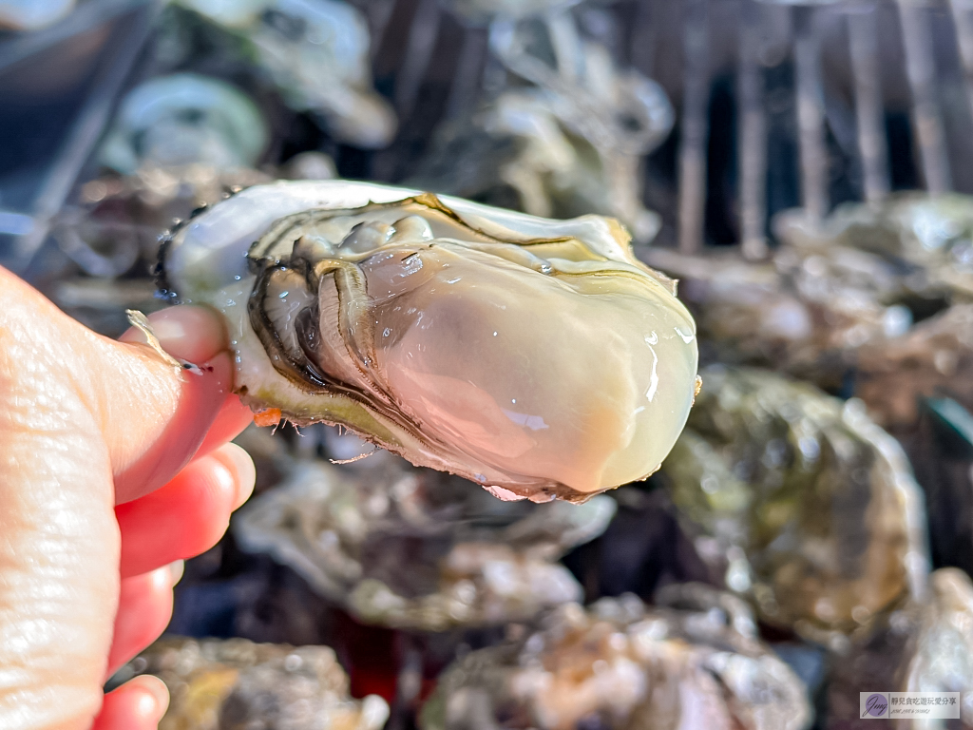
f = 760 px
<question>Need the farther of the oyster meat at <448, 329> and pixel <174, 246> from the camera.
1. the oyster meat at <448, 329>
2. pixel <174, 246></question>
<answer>2</answer>
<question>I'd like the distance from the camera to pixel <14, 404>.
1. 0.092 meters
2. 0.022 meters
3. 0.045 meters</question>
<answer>1</answer>
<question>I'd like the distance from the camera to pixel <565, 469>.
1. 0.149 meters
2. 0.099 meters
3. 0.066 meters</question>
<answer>2</answer>
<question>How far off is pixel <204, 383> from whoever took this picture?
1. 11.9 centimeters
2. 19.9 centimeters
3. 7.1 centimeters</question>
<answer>1</answer>
